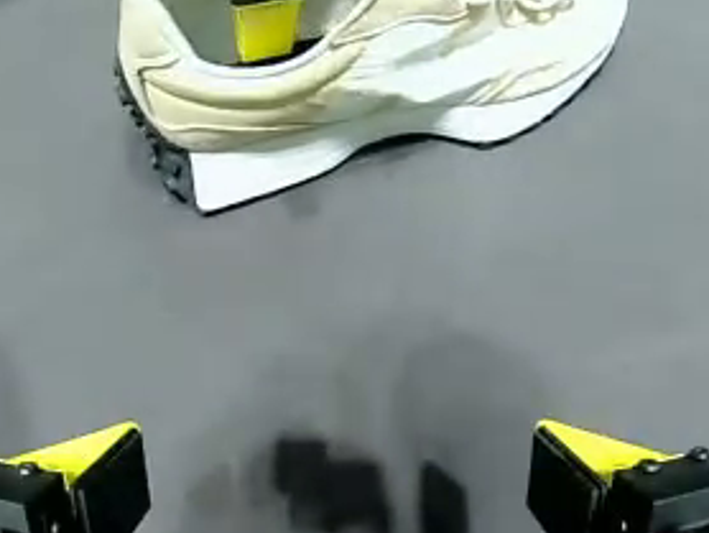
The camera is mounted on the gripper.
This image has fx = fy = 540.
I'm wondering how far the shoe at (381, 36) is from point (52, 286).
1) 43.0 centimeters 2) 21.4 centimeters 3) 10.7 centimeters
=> 2
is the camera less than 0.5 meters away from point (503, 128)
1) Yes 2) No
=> 1
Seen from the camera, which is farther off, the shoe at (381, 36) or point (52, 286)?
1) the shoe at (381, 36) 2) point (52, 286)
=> 2
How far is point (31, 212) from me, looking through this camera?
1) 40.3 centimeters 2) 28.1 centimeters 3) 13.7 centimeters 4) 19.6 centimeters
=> 2
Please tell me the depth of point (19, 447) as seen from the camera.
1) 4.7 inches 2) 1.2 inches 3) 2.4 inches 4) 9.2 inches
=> 4
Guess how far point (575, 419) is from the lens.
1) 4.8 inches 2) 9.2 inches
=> 2
